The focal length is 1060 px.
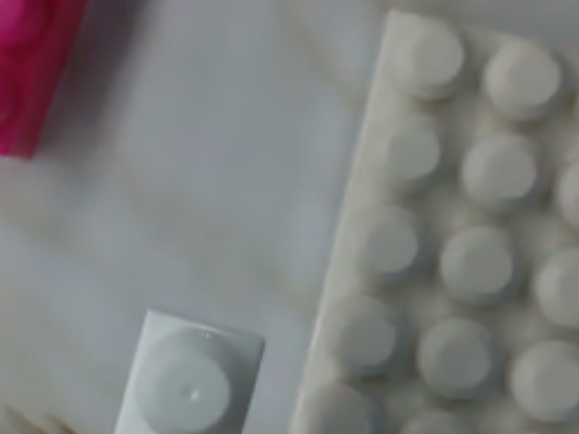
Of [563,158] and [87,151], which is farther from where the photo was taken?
[87,151]

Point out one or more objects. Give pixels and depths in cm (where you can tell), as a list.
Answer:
- white brick [179,414]
- magenta brick [22,10]: 33.1 cm

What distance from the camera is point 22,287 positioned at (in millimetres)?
392

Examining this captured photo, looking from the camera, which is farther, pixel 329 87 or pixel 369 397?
pixel 329 87

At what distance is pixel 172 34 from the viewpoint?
39.1 cm

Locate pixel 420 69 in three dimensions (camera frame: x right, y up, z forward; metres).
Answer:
(0.043, 0.048, 0.353)

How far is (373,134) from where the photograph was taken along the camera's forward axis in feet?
1.194

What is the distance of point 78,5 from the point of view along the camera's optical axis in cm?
37.6

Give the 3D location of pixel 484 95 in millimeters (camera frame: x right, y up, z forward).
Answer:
(64, 40, 361)

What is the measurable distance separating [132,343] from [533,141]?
0.160 metres

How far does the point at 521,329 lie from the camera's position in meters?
0.366

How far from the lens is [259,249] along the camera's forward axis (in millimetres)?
394

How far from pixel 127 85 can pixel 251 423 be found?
134 mm

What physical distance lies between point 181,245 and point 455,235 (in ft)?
0.330

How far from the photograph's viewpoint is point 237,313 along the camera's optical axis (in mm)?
395

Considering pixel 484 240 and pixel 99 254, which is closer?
pixel 484 240

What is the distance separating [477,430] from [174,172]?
140mm

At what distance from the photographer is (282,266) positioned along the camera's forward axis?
39.5 cm
